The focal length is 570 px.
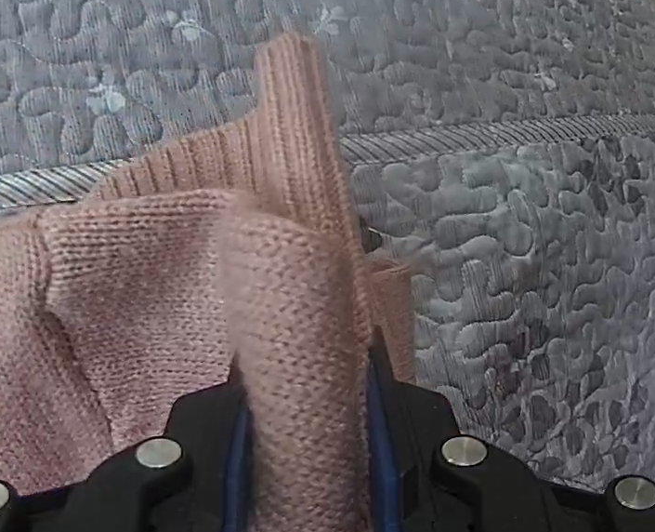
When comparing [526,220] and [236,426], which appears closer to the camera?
[236,426]

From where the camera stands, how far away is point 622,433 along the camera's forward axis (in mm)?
389

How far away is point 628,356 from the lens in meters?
0.402

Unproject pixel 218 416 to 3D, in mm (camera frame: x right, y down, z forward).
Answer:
(-18, 26, 94)

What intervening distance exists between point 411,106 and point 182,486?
29.1 centimetres

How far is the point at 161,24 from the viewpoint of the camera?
27.5 centimetres

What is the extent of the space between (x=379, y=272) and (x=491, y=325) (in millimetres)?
85

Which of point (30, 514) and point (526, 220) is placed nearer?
point (30, 514)

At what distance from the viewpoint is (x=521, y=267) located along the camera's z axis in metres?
0.342

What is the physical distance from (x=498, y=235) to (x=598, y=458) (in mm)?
193

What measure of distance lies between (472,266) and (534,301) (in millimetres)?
56

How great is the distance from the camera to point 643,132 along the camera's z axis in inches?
17.38

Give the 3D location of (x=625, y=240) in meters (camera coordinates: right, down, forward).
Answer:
(0.236, -0.015, 0.409)

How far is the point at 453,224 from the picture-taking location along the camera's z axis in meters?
0.329

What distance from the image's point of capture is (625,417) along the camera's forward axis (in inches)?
15.46

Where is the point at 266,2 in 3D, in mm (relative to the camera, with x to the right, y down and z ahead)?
(-35, -149, 300)

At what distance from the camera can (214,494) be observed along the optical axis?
7.7 cm

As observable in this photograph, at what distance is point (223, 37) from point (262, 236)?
0.694ft

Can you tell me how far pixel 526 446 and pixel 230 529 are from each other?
0.312 meters

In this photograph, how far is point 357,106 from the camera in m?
0.317

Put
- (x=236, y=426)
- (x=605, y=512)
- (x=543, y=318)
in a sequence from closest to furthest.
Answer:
(x=605, y=512)
(x=236, y=426)
(x=543, y=318)

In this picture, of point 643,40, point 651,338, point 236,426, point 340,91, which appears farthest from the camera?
point 643,40

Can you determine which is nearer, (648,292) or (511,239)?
(511,239)
